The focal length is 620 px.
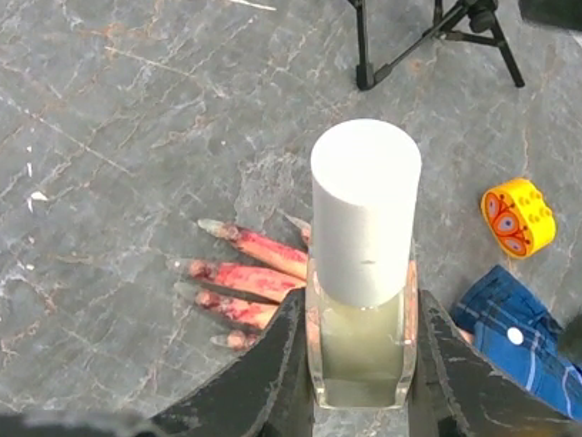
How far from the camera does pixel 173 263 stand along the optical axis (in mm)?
386

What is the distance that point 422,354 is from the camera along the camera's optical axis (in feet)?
0.35

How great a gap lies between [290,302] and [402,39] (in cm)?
47.1

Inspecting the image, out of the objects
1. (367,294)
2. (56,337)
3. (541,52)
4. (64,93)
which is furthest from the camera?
(541,52)

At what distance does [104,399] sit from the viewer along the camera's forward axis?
34.3cm

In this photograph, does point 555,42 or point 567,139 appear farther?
point 555,42

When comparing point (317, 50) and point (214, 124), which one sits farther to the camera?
point (317, 50)

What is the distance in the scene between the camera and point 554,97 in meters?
0.62

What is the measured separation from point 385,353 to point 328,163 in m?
0.04

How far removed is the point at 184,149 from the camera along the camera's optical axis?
42.1 cm

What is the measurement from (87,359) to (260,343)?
266mm

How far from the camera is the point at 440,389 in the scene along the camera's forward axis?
0.09 metres

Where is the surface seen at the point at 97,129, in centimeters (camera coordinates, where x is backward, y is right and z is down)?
(-40.2, -11.8, -5.5)

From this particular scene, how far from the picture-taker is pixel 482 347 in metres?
0.40

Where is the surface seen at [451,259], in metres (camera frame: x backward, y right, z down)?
(-0.480, 0.128, 0.032)

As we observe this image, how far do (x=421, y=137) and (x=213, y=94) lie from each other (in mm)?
180

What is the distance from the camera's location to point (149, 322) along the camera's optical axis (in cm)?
36.9

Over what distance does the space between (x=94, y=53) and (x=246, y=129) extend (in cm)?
10.8

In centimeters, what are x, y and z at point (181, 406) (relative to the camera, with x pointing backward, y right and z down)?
(-8.3, -1.4, 2.5)

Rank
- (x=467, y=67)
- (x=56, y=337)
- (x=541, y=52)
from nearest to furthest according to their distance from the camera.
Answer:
(x=56, y=337) → (x=467, y=67) → (x=541, y=52)

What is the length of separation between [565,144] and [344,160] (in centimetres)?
58.6

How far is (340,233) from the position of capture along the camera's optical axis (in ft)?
0.29

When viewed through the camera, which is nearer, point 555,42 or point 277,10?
point 277,10
